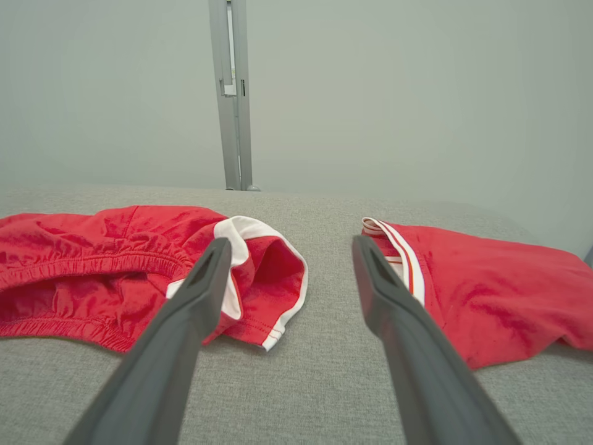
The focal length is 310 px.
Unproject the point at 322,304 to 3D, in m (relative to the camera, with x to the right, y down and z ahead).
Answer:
(0.023, 0.073, 0.273)

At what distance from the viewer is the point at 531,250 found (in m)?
0.339

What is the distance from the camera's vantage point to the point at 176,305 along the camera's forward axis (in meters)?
0.080

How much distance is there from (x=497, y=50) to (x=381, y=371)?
0.708m

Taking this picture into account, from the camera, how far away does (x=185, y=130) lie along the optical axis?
743 mm

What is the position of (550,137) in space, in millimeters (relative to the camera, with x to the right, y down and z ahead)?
(583, -195, 712)

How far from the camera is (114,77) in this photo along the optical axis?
68.4 centimetres

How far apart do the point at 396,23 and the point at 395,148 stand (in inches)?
10.24

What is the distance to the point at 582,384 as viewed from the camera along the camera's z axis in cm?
22.6

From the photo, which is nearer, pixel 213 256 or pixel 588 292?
pixel 213 256

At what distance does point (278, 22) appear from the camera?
2.038ft

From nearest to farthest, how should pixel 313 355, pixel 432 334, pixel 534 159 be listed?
1. pixel 432 334
2. pixel 313 355
3. pixel 534 159

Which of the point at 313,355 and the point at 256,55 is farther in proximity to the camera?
the point at 256,55

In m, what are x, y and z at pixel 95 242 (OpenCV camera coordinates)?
(-0.181, 0.018, 0.265)

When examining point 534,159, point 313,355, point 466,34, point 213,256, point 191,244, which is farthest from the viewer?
point 534,159

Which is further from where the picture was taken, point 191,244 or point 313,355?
point 191,244

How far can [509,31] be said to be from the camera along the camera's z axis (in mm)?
612

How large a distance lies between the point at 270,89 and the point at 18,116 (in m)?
0.678

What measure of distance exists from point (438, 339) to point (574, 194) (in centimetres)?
98.1

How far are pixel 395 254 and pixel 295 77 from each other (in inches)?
20.11

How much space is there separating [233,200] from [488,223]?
1.209 feet

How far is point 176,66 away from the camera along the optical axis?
0.667m

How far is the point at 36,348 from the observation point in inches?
8.71
